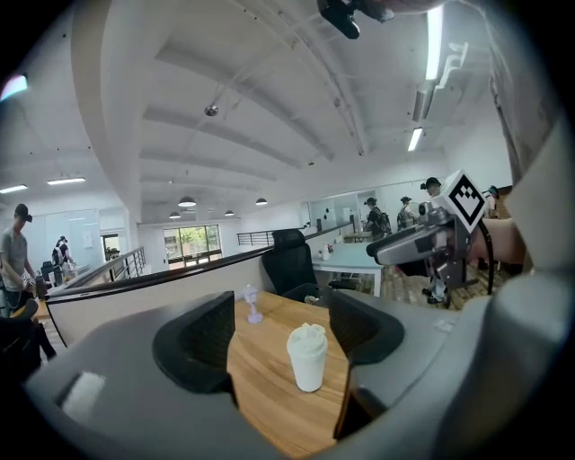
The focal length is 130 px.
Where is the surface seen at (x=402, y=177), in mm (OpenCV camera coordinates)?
(4230, -1802, 3790)

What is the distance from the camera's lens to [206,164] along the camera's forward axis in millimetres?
4005

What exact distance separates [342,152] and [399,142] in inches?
83.00

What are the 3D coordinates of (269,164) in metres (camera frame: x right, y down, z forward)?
(-0.613, -2.579, 5.252)

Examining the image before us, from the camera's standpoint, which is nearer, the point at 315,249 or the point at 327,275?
the point at 315,249

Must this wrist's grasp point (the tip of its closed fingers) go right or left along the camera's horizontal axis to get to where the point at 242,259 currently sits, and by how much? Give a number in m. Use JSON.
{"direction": "left", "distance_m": 0.297}

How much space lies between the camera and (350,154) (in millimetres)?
4634

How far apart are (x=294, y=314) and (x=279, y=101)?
3450mm

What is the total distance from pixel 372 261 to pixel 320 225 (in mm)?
4730

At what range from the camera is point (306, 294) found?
3.599 feet

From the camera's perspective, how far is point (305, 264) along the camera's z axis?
1221 mm

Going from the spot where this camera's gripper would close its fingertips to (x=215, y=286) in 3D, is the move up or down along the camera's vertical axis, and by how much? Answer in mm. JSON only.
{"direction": "down", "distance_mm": 295}

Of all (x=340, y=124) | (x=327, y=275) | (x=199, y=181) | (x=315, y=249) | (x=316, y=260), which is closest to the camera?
(x=316, y=260)

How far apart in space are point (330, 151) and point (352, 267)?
15.808 ft

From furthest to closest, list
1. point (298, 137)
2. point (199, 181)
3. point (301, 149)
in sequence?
point (199, 181)
point (301, 149)
point (298, 137)

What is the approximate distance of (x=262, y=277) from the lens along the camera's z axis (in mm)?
1005

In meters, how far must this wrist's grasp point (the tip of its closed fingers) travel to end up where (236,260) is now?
0.84

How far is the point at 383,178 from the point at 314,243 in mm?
4581

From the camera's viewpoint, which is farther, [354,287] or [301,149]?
[301,149]

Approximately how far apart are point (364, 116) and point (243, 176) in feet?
16.35

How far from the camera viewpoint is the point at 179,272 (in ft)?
2.04

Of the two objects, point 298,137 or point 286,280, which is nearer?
point 286,280

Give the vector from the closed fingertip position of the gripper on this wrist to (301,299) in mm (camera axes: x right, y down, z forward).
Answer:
(137, 548, 936)

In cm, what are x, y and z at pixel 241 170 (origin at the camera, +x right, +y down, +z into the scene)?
(-173.0, -232.5, 511.5)

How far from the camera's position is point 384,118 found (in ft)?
7.86

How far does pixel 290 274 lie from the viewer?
1090 mm

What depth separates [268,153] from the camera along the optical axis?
4270 mm
